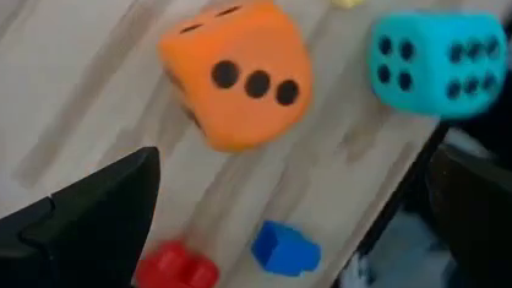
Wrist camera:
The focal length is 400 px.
Real-world size check: is the teal die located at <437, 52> or the blue block located at <287, 254> larger?
teal die
Can you tell me if the teal die is right or left of the blue block located at <287, 254> in this shot?
right
Which way, left or right, should the teal die be dragged across the image to reach the red block located at <175, 272>?
left
In the photo, compared with the blue block located at <287, 254>, is the teal die down or up?
up
Taking the red block located at <175, 272> as the starting point, is the teal die up or down in the frame?
up
